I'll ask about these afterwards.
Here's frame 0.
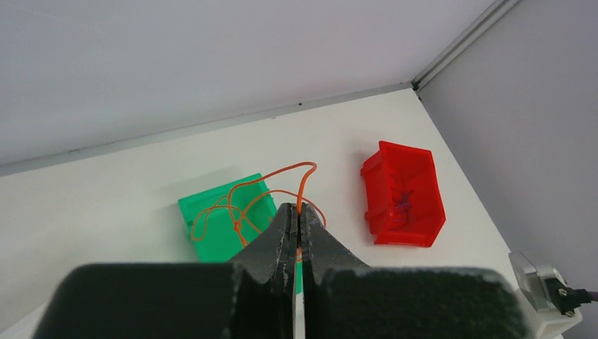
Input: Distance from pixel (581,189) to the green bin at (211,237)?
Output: 689 millimeters
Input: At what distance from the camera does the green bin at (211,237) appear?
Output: 468 millimeters
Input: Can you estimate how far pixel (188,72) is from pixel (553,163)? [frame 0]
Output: 701 millimeters
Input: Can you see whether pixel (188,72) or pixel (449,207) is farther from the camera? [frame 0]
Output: Pixel (449,207)
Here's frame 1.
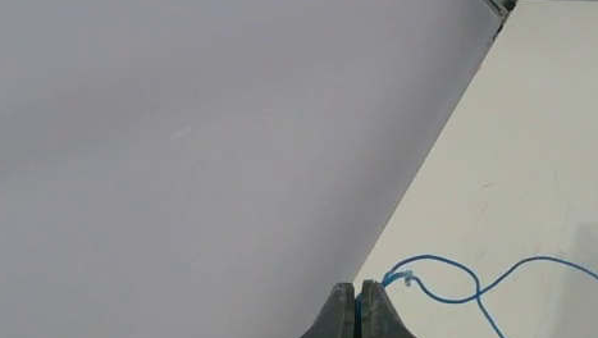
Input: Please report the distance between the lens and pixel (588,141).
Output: 456 millimeters
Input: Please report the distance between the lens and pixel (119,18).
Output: 509 millimeters
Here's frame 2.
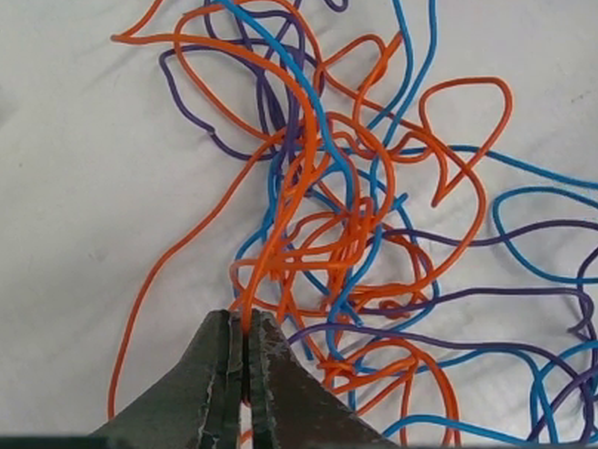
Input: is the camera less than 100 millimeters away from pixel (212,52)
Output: Nope
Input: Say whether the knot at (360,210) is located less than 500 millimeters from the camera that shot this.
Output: Yep
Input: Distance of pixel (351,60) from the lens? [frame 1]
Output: 608 millimeters
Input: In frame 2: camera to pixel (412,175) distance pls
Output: 222 millimeters
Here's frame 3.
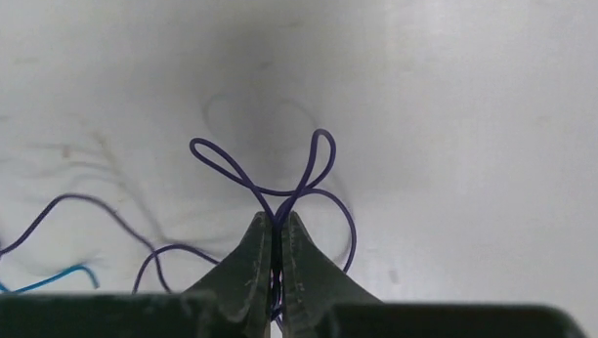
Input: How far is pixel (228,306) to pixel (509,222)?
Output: 139 millimeters
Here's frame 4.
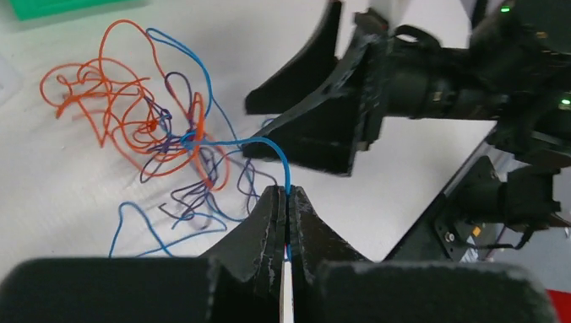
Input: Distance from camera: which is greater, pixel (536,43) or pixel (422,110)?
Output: Pixel (422,110)
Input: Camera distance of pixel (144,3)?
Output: 352 millimeters
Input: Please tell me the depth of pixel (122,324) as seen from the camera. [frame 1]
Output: 577 millimeters
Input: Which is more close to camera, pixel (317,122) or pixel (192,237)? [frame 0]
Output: Pixel (192,237)
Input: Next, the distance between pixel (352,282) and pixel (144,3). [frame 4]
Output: 387 millimeters
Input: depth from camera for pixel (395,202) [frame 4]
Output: 499 millimeters
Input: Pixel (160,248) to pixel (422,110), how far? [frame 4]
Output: 253 millimeters
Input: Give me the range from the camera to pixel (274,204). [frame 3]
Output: 169 millimeters
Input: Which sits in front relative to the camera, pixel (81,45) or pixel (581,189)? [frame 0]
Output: Pixel (81,45)
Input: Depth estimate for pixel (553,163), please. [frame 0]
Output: 609 millimeters
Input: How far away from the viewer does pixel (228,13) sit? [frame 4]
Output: 399 millimeters
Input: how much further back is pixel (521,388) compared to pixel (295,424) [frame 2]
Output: 135 millimeters
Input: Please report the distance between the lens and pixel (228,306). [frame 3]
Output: 69 millimeters
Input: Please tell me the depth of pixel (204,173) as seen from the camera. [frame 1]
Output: 575 millimeters
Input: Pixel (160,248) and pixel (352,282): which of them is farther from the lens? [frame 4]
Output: Pixel (160,248)
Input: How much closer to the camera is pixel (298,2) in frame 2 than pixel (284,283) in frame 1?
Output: 419 millimeters
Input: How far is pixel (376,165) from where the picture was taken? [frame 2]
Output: 216 millimeters
